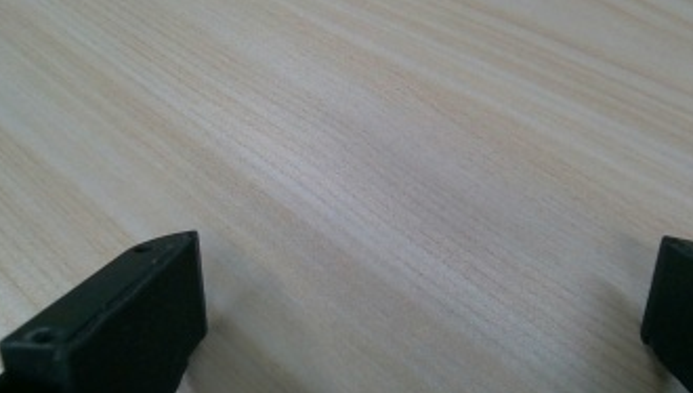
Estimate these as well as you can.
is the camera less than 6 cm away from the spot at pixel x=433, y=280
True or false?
false

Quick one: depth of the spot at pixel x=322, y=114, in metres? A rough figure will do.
The range from the camera to the spot at pixel x=322, y=114 is 0.13 m.

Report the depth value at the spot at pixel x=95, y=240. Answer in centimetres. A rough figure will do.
In camera coordinates, the spot at pixel x=95, y=240 has a depth of 11 cm.

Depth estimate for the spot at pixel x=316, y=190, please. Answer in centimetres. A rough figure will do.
The distance between the lens and the spot at pixel x=316, y=190 is 12 cm.

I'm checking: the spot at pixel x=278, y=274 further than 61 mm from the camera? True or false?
true

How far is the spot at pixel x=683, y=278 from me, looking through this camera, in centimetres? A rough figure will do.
In this image, the depth of the spot at pixel x=683, y=278 is roughly 7 cm.

